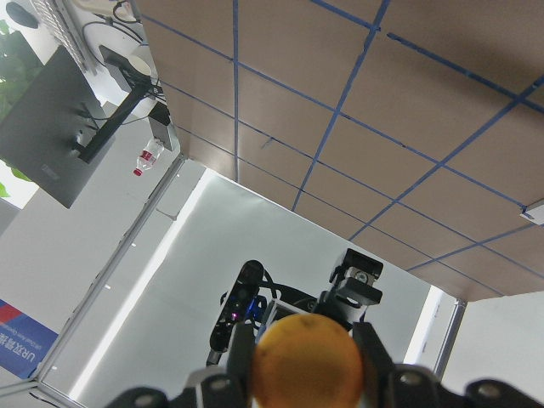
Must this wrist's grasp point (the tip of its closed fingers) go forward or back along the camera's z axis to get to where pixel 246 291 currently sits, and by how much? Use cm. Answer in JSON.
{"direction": "forward", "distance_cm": 22.4}

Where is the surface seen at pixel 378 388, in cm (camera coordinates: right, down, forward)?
(3.2, 5.6, 12.0)

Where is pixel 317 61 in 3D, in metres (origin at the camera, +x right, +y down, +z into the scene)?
(0.081, -0.263, 0.722)

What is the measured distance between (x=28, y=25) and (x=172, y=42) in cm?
74.0

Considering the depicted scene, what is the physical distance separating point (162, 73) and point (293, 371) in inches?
39.50

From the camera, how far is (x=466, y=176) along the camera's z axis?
0.826 meters

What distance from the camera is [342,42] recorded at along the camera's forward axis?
0.655 m

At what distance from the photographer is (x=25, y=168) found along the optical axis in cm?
106.4

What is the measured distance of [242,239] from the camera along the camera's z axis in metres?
2.287

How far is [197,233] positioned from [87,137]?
3.601ft

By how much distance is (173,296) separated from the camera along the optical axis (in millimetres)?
2182

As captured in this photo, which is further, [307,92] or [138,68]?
[138,68]

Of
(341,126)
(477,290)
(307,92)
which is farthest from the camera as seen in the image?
(477,290)

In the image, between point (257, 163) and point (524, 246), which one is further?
point (257, 163)

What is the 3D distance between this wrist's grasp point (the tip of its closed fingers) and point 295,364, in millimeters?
27

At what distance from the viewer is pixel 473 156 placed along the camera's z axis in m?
0.761

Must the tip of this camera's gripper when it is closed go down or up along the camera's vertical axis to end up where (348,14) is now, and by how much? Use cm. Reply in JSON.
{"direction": "up", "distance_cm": 34.9}

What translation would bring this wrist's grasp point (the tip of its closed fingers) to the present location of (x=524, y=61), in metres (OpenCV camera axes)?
(0.331, -0.254, 0.375)

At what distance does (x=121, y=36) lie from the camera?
1.110 meters

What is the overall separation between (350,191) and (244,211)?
4.106ft

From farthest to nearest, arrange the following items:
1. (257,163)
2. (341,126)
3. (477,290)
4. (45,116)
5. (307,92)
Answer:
1. (477,290)
2. (257,163)
3. (45,116)
4. (341,126)
5. (307,92)

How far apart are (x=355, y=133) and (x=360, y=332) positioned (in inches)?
30.08

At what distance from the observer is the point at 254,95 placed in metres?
0.912

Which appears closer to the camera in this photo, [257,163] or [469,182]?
[469,182]

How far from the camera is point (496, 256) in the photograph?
1.063 metres

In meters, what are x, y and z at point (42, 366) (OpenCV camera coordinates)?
(-0.727, 0.509, 1.236)

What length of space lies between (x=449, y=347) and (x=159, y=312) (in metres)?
1.447
